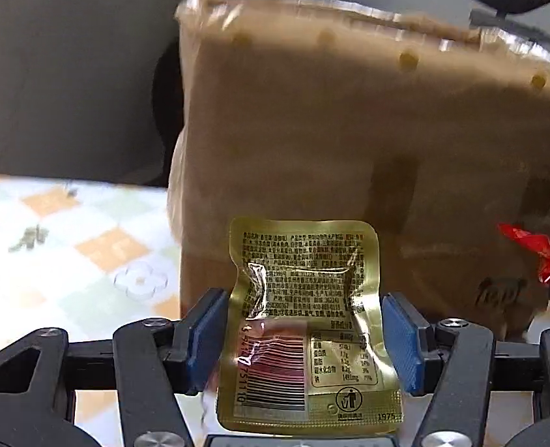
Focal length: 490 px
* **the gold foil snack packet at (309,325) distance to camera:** 145 mm
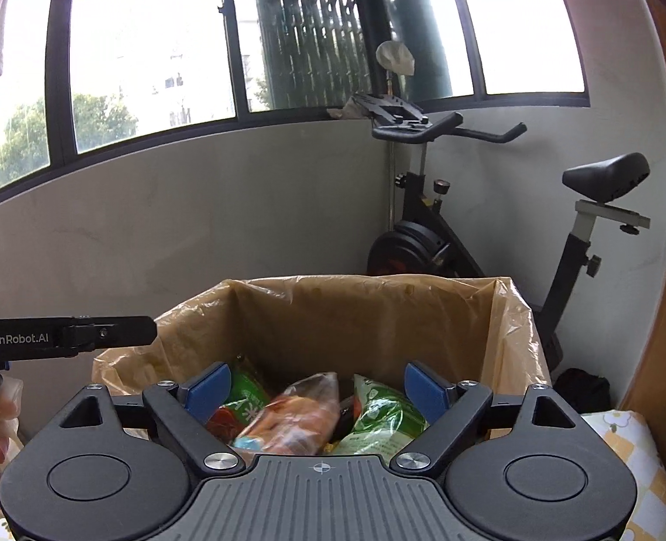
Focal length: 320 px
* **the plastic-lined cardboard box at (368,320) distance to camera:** 315 mm
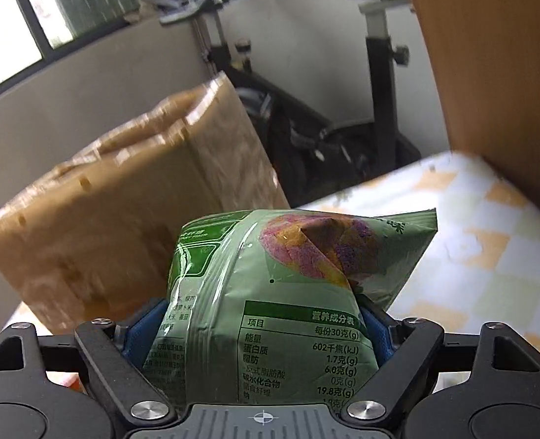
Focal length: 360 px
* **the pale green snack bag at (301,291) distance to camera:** 107 mm
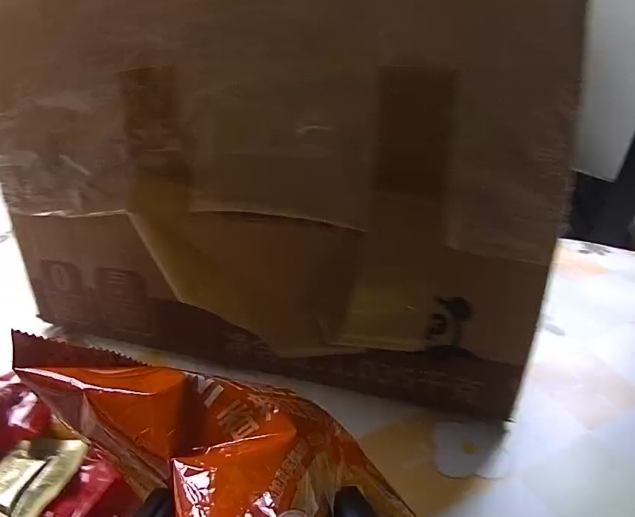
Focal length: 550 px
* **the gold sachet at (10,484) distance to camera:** 219 mm
